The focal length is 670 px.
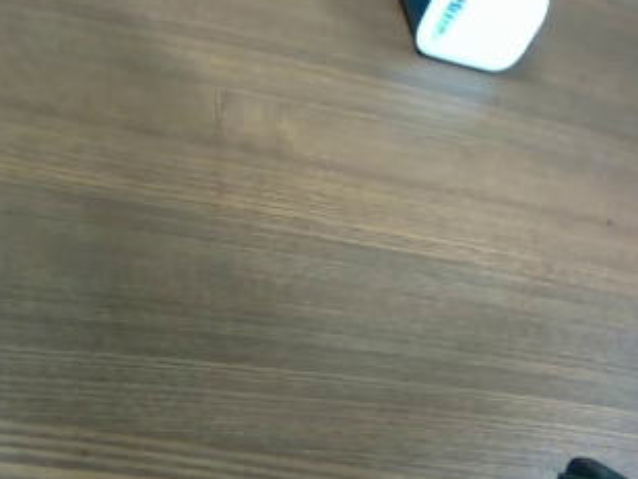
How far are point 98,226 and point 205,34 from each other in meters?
0.180

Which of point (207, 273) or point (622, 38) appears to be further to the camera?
point (622, 38)

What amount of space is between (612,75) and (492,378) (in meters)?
0.376

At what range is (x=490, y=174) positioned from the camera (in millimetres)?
450

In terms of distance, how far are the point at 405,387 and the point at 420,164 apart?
0.160 meters

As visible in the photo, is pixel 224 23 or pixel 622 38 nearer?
pixel 224 23

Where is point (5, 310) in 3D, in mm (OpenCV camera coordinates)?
(-126, 29, 254)

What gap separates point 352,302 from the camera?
1.097 ft

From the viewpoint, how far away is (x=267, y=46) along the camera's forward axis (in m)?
0.442

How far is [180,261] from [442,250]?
0.503 feet

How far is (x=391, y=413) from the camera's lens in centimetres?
30.4

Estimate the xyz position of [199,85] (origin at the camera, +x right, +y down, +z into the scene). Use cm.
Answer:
(-7.1, -9.0, 39.0)

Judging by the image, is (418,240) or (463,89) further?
(463,89)

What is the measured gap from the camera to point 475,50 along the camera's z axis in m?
0.513

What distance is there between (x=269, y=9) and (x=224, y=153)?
158 millimetres

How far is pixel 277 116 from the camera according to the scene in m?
0.401

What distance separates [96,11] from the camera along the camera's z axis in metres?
0.395

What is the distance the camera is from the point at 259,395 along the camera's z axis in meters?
0.281

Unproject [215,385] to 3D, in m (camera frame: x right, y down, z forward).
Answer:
(-0.043, 0.061, 0.275)

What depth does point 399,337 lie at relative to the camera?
33.4 cm

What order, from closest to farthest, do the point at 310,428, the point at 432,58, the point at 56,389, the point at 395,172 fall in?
the point at 56,389 < the point at 310,428 < the point at 395,172 < the point at 432,58

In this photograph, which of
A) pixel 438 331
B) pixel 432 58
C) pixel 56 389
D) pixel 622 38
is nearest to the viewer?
pixel 56 389

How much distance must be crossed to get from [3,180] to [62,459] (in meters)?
0.135
